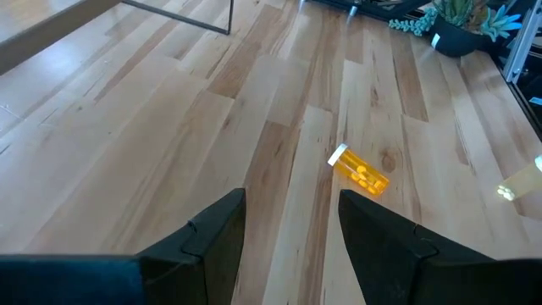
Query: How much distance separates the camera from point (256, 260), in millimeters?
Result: 228 mm from the camera.
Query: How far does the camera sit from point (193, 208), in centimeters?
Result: Approximately 25 cm.
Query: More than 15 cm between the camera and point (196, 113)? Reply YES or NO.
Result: YES
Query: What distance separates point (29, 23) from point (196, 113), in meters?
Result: That's roughly 0.19 m.
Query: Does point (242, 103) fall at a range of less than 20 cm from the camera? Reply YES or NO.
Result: NO
